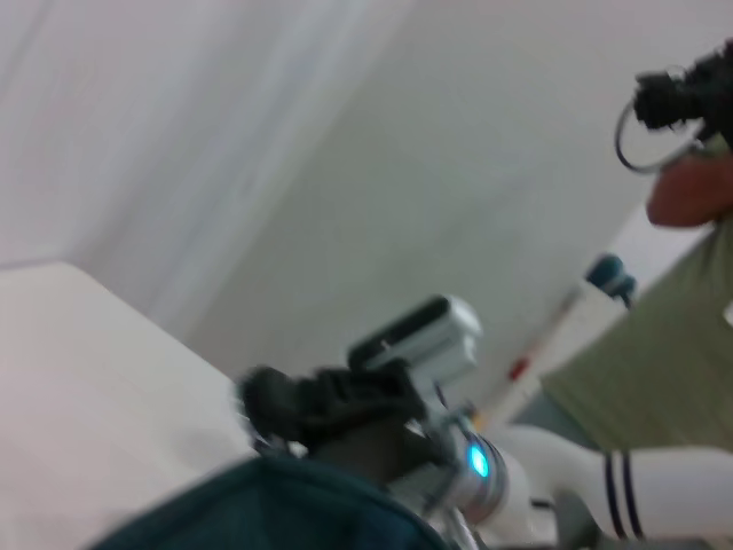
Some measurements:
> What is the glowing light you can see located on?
the white robot arm
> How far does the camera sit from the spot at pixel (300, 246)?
About 153 cm.
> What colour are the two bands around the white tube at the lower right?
dark, nearly black
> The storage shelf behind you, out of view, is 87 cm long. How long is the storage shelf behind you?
87 cm
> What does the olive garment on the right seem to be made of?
fabric
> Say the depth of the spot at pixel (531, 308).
About 159 cm.
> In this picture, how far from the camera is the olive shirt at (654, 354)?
About 88 cm.
